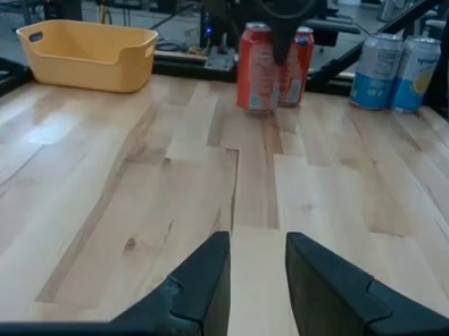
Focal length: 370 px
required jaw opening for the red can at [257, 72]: 55 millimeters
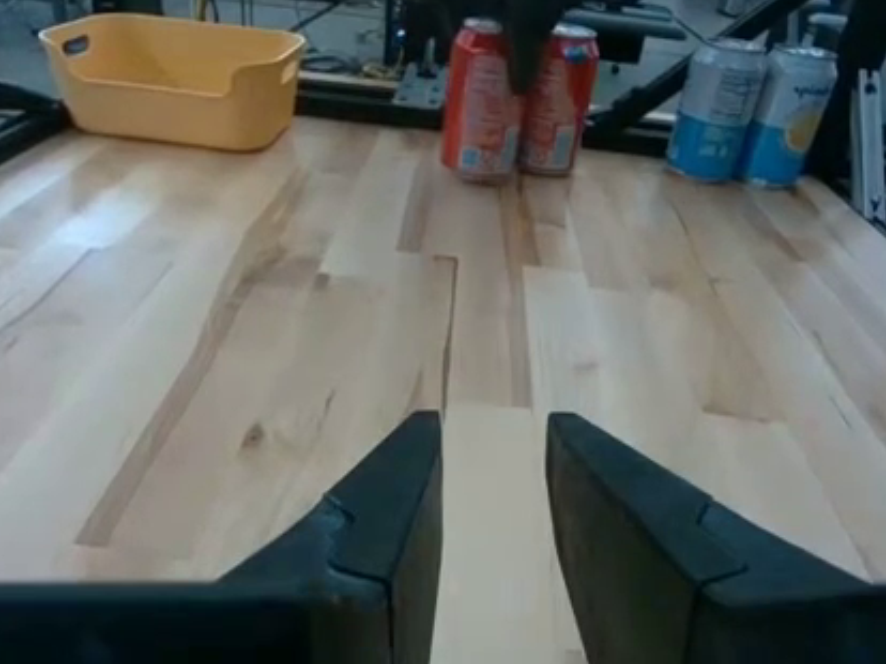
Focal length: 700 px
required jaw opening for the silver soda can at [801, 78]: 57 millimeters
